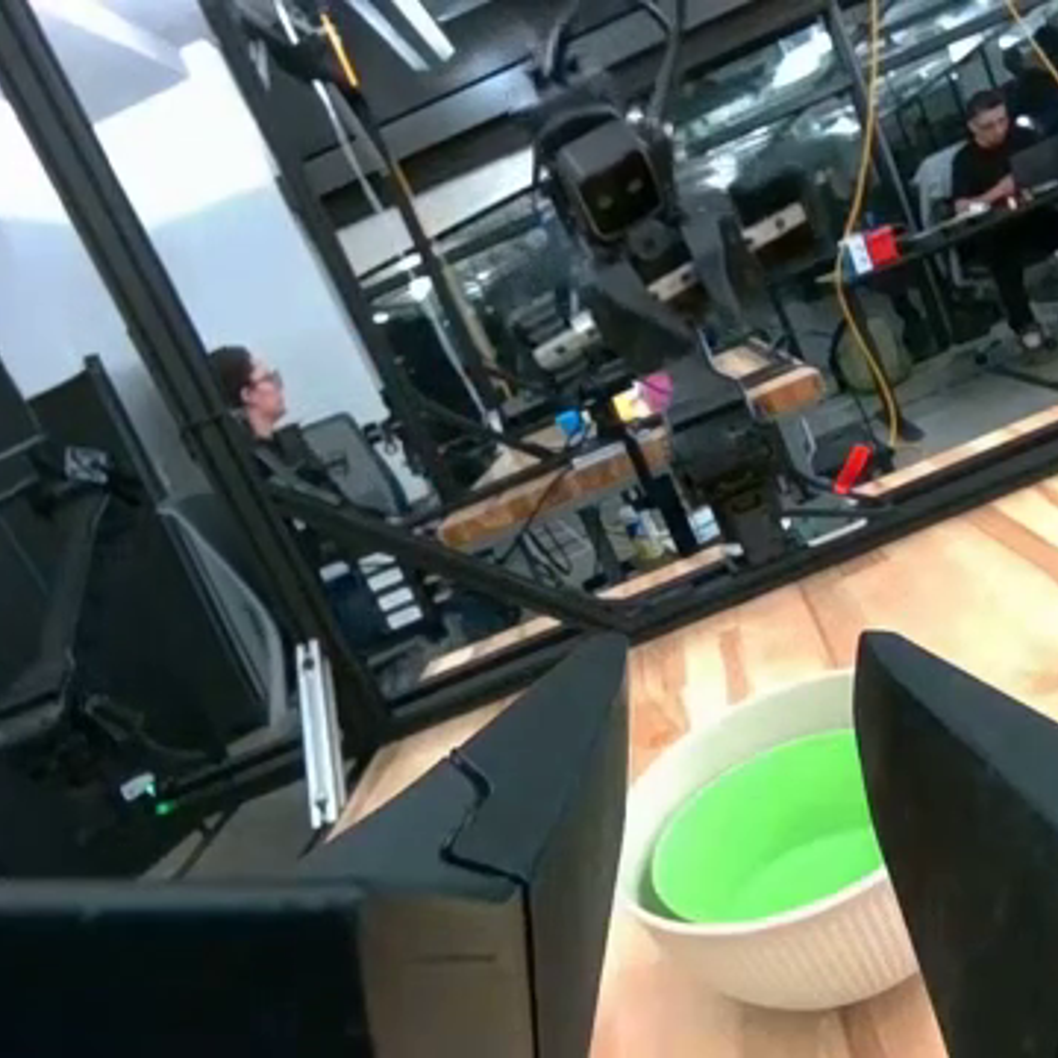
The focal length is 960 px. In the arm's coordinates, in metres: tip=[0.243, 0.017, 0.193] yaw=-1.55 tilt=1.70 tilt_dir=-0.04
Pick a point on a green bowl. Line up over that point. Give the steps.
Green bowl: pixel (768, 847)
Where the gripper would land: below the image
Error right in the image ≈ -0.046 m
Error up in the image ≈ 0.265 m
Image right, in the arm's axes = (cos(yaw), sin(yaw)) = (cos(-1.55), sin(-1.55)) = (0.021, -1.000)
Image up, in the arm's axes = (-sin(yaw), cos(yaw)) = (1.000, 0.021)
Move = error right · image right + error up · image up = -0.046 · (0.021, -1.000) + 0.265 · (1.000, 0.021) = (0.264, 0.052) m
Goal = tip + move = (0.243, 0.017) + (0.264, 0.052) = (0.507, 0.069) m
Length of the move = √(0.264² + 0.052²) = 0.269 m
Lined up already (within 0.02 m)? 0.269 ≥ 0.02, so no
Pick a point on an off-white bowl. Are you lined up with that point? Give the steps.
Off-white bowl: pixel (821, 956)
Where the gripper would land: below the image
Error right in the image ≈ -0.029 m
Error up in the image ≈ 0.148 m
Image right, in the arm's axes = (cos(yaw), sin(yaw)) = (cos(-1.55), sin(-1.55)) = (0.021, -1.000)
Image up, in the arm's axes = (-sin(yaw), cos(yaw)) = (1.000, 0.021)
Move = error right · image right + error up · image up = -0.029 · (0.021, -1.000) + 0.148 · (1.000, 0.021) = (0.147, 0.032) m
Goal = tip + move = (0.243, 0.017) + (0.147, 0.032) = (0.390, 0.049) m
Length of the move = √(0.147² + 0.032²) = 0.150 m
Lined up (within 0.02 m)? 0.150 ≥ 0.02, so no
